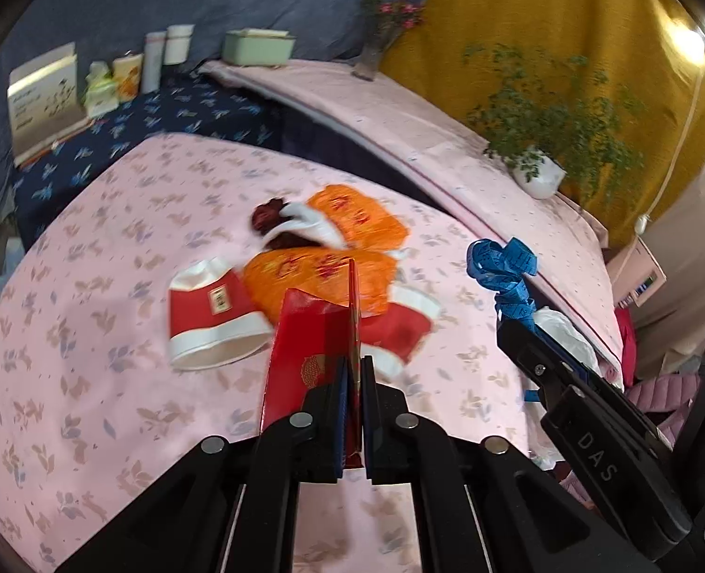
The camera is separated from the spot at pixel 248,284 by 244 millimetres.
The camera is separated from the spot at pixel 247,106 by 598 millimetres.
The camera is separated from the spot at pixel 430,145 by 614 millimetres.
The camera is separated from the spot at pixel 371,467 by 66 millimetres.
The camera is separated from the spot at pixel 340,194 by 368 millimetres.
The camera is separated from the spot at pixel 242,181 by 367 millimetres.
